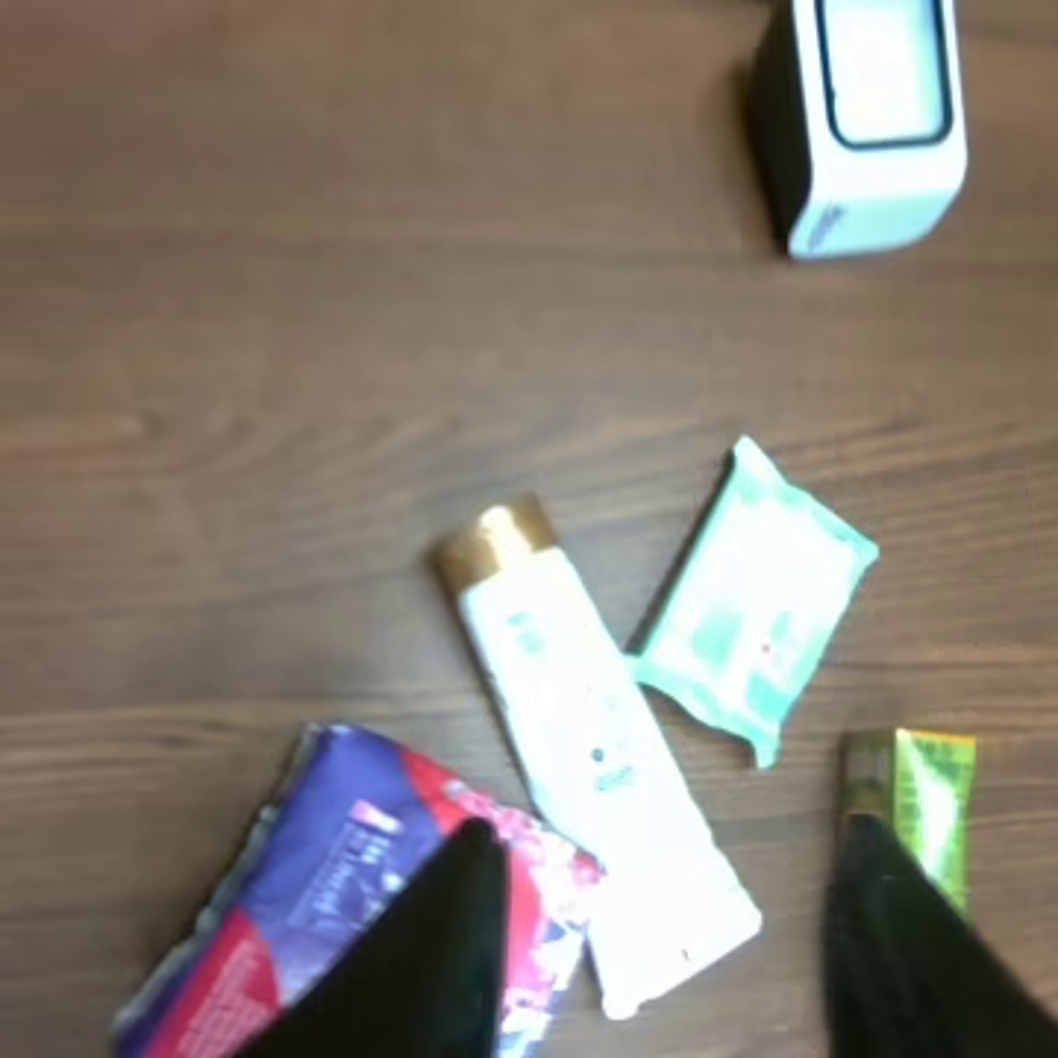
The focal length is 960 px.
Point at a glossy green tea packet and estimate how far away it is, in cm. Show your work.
Pixel: (780, 559)
Edge pixels: (682, 567), (827, 639)
Size in the image = √((827 − 682)² + (639 − 567)²) = 162 px
Real size ≈ 7.7 cm
Depth = focal length × real size ÷ size in the image = 960 × 7.7 ÷ 162 = 45.6 cm
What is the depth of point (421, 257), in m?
0.456
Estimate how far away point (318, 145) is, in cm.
45.6
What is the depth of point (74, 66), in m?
0.434
